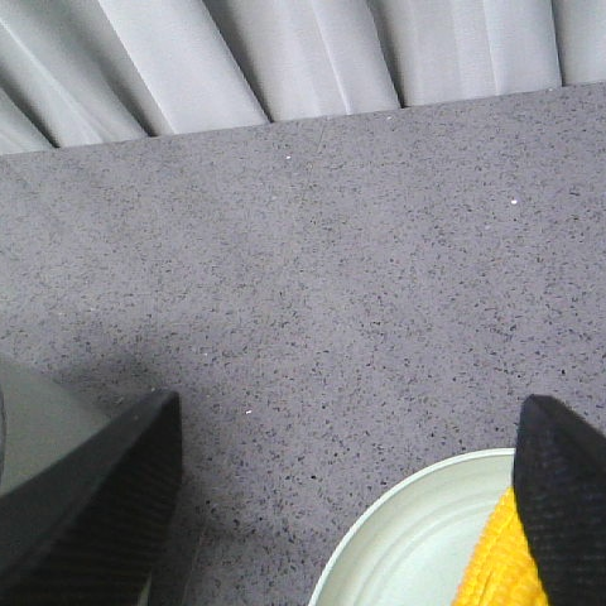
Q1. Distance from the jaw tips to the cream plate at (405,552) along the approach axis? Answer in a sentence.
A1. Along the tool axis, the cream plate at (405,552) sits beyond the tool tip by 0.139 m.

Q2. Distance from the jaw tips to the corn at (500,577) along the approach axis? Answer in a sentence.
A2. Along the tool axis, the corn at (500,577) sits beyond the tool tip by 0.094 m.

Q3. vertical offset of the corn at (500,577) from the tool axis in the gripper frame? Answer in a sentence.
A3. The up/down move of the end effector in its own frame that lines it up with the corn at (500,577) is 0.131 m down.

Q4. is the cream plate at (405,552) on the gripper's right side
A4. yes

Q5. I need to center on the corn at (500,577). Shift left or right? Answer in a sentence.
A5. With respect to the fingers, the corn at (500,577) is located on the right.

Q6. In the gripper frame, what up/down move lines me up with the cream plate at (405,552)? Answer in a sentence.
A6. The up/down offset of the cream plate at (405,552) from the tool axis, in gripper coordinates, is 0.161 m down.

